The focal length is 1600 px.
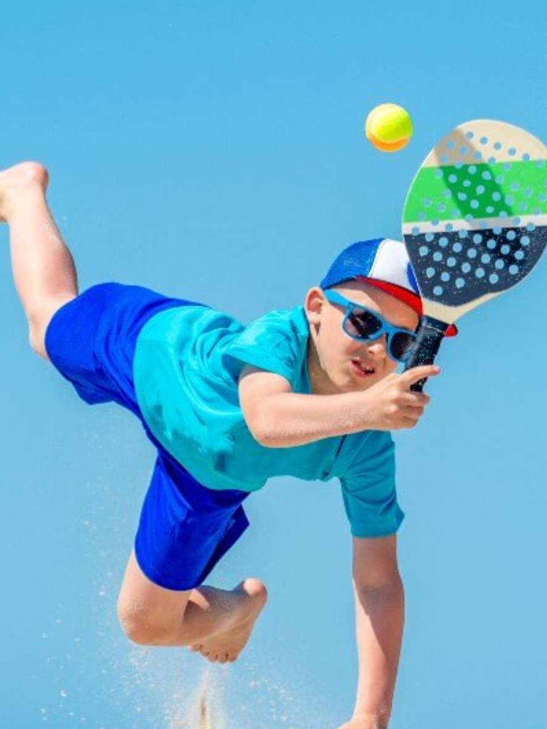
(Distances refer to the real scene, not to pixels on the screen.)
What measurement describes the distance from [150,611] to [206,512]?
1.71 ft

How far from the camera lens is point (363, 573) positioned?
6.25m

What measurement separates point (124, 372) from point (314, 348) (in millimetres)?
902

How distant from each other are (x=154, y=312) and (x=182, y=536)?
35.2 inches

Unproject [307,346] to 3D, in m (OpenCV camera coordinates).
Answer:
(0.12, -0.07, 5.72)

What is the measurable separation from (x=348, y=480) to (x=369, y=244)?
3.23 feet

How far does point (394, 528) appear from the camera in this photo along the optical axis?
6274mm

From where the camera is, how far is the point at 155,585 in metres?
6.44

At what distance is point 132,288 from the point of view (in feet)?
21.9

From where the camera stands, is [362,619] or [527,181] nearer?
[527,181]

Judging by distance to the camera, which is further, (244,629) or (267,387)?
(244,629)

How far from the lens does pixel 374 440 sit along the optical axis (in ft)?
19.8

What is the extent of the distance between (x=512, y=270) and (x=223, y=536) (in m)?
2.02

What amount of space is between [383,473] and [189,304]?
1.03m

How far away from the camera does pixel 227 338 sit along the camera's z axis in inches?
235

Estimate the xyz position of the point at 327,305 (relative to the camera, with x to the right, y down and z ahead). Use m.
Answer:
(0.19, -0.21, 5.70)

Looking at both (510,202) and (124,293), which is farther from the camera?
(124,293)

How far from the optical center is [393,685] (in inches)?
241

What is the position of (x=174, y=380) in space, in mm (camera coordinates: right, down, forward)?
(-369, 61, 5952)

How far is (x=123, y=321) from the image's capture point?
20.9 feet

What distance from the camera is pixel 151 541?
6.38m
